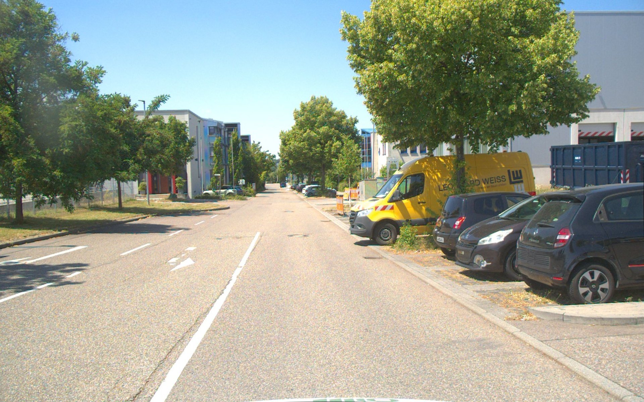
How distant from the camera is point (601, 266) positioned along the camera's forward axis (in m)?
7.15

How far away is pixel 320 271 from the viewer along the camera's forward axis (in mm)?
11526

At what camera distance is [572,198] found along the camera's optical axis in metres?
7.78

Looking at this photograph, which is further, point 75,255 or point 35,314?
point 75,255

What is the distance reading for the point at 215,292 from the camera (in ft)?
30.1

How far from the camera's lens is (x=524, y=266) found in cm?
834

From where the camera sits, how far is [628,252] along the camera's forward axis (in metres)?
7.14

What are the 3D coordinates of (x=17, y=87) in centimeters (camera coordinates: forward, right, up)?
(2095, -1196, 408)

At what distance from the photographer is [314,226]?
83.7ft

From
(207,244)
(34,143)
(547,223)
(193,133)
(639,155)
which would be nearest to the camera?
(547,223)

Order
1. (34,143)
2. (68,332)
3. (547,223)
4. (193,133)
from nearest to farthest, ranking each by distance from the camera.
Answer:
(68,332), (547,223), (34,143), (193,133)

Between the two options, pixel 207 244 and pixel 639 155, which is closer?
pixel 207 244

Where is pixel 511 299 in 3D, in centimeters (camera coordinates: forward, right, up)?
(784, 266, -141)

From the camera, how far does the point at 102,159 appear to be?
69.6 ft

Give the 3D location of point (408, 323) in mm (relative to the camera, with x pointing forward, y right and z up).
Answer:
(6768, 1014, -1505)

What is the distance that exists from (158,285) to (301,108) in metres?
55.4

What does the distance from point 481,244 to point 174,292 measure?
549 centimetres

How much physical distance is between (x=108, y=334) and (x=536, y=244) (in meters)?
6.01

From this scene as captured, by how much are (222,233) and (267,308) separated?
566 inches

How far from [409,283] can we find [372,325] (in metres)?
3.25

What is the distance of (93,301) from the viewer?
8498mm

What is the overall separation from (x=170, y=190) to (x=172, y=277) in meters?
58.2

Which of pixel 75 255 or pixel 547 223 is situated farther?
pixel 75 255
